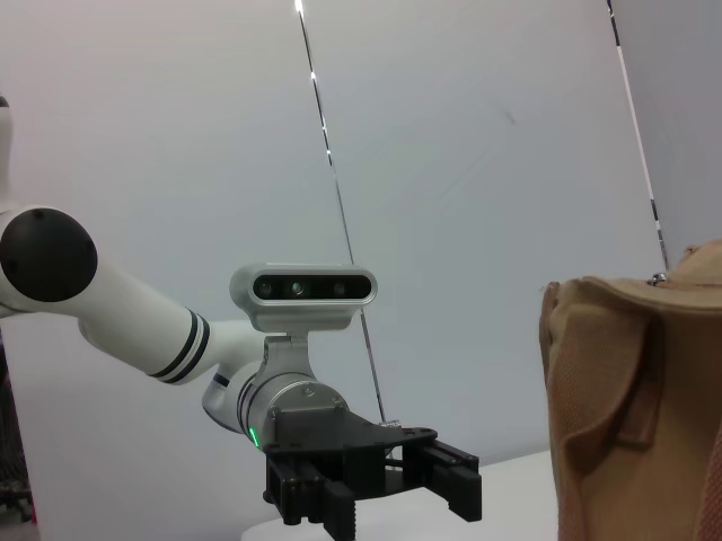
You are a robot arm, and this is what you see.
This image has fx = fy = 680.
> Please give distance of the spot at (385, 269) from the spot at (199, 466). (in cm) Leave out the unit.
32.4
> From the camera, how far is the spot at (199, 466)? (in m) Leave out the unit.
0.812
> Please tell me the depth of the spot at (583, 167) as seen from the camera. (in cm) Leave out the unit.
90.9
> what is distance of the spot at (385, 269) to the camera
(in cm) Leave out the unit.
86.1
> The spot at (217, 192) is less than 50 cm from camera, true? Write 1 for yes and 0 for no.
0
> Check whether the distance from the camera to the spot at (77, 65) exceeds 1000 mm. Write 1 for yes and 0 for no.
0
